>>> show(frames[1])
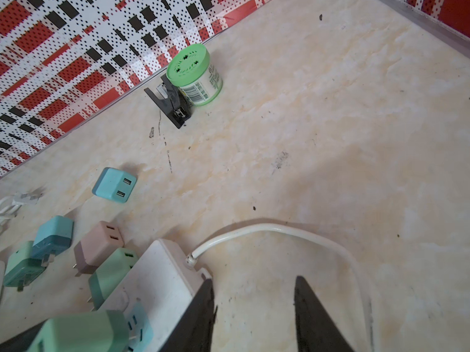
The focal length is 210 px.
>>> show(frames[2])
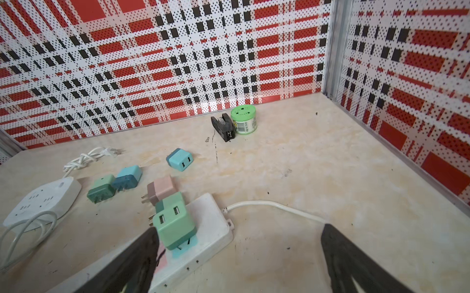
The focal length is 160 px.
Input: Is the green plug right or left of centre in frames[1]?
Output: left
